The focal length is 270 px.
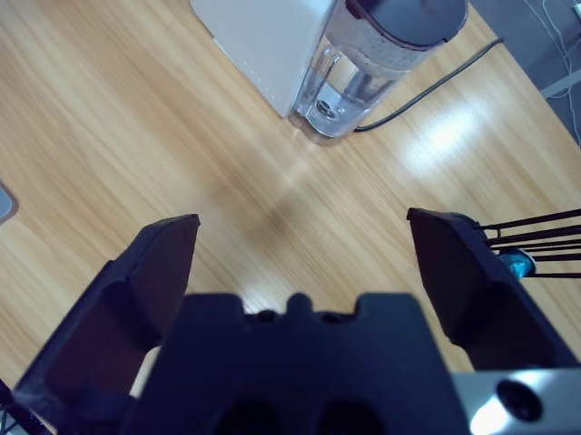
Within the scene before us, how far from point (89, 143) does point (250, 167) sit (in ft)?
0.533

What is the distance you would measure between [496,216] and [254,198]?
353 millimetres

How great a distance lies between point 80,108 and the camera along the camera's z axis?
0.274 meters

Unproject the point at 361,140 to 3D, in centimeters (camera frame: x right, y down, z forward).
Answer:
(8.4, -11.8, 35.5)

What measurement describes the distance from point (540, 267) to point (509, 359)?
464 mm

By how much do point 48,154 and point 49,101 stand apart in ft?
0.187

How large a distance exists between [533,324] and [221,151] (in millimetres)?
303

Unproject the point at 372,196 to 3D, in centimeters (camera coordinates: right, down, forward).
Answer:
(9.6, -4.4, 34.7)

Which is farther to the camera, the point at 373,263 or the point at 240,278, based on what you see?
the point at 373,263

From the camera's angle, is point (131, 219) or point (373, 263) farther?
point (373, 263)

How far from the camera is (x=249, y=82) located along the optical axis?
32.5 cm

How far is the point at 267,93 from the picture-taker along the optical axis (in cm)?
31.3

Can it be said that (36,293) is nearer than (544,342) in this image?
No

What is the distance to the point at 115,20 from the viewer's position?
29.5cm

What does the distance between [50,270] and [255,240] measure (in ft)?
0.635

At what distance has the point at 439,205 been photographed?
372mm

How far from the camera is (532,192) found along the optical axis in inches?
16.58

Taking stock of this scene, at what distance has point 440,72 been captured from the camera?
40.6cm

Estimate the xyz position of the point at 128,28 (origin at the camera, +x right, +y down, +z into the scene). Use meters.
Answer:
(-0.191, -0.228, 0.297)

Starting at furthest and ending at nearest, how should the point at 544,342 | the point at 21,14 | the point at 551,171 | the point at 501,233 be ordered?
the point at 551,171, the point at 501,233, the point at 21,14, the point at 544,342

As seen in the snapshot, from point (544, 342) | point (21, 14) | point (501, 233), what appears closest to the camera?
point (544, 342)

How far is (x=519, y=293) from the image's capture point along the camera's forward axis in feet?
0.215

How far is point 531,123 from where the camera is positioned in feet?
1.456
